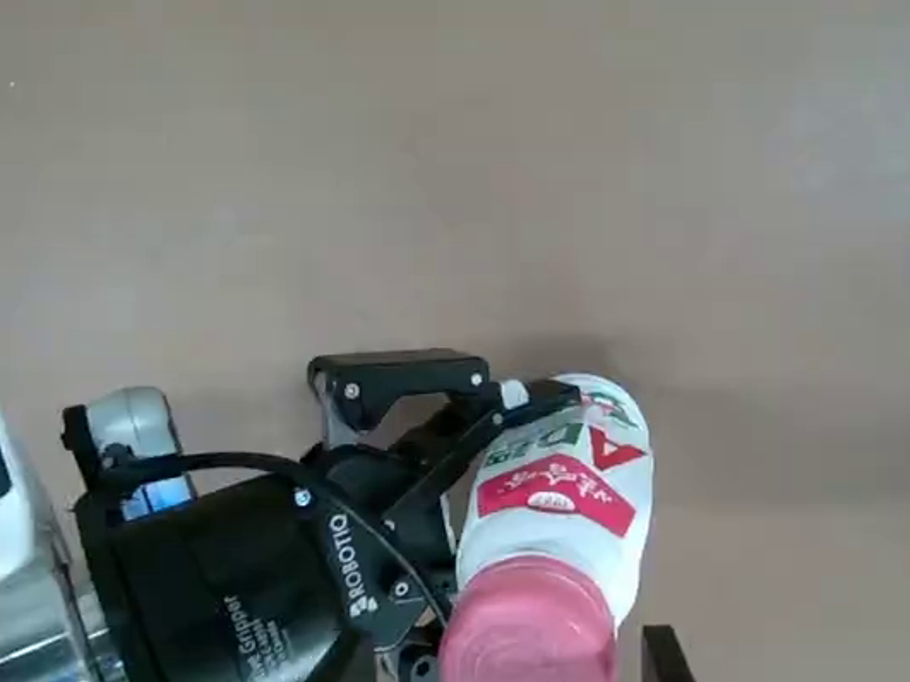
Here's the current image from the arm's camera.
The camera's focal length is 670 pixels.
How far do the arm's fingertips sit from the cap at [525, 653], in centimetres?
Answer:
About 1.1 centimetres from the cap at [525, 653].
